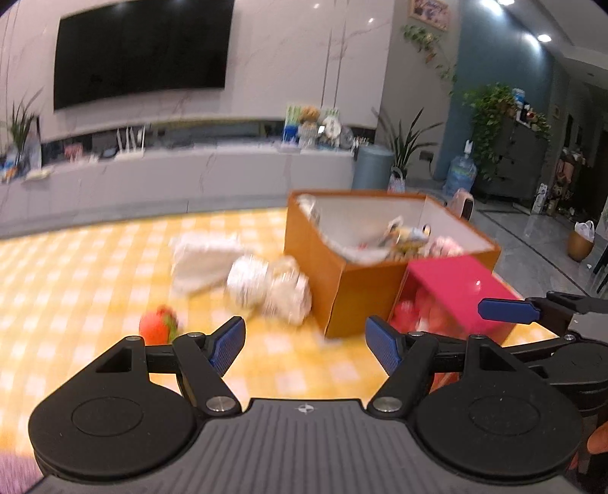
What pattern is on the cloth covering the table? Yellow and white checks
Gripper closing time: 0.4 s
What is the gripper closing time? The gripper closing time is 0.4 s.
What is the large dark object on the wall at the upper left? It is a flat-screen television.
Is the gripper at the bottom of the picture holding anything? No, the gripper at the bottom is open and holds nothing.
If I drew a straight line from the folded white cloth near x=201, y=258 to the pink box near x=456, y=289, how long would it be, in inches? ~12.5 in.
